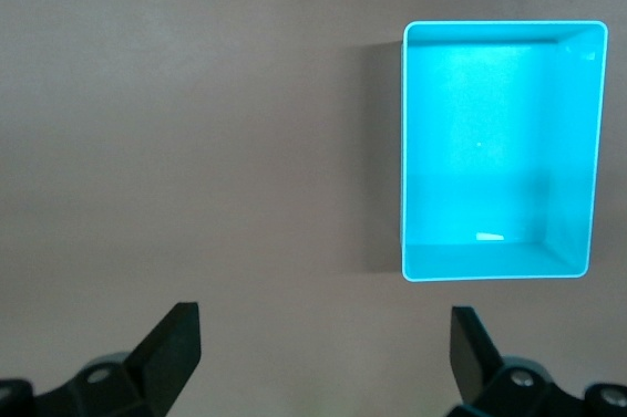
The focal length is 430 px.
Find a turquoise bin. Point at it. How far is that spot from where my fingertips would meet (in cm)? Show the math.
Where the fingertips would meet: pixel (328, 314), depth ≈ 16.4 cm
Turquoise bin: pixel (503, 95), depth ≈ 60.5 cm
Ahead = object depth − fingertip depth = 60.5 − 16.4 = 44.1 cm
Right of the fingertips ≈ 21.8 cm
Down from the fingertips ≈ -14.9 cm
Distance = √(ahead² + right² + down²) = √(44.1² + 21.8² + (-14.9)²) = 51.4 cm
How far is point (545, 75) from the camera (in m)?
0.60
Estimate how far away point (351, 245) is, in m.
0.64
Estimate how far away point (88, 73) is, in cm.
59.4
